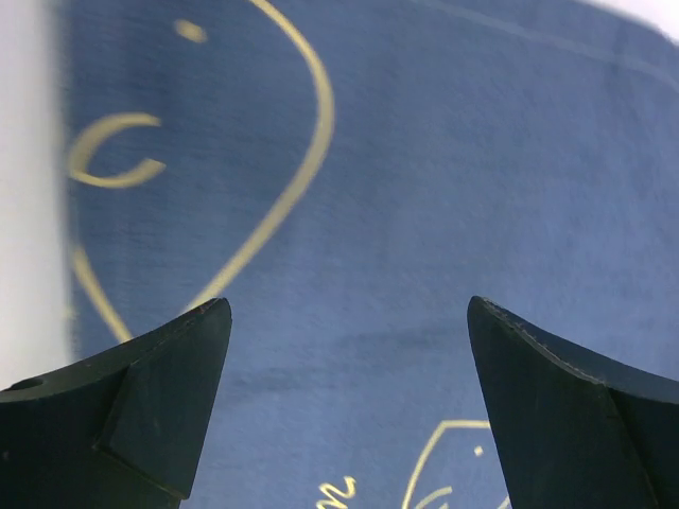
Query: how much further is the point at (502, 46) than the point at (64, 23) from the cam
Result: 5.6 cm behind.
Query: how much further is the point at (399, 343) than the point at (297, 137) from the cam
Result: 5.9 cm behind.
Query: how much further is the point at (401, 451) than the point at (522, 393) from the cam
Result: 18.2 cm behind.
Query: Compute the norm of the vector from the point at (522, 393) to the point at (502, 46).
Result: ~18.0 cm
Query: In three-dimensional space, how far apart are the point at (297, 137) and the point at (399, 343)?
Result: Around 13.5 cm, point to point.
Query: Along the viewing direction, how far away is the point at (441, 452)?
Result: Its depth is about 29.7 cm.
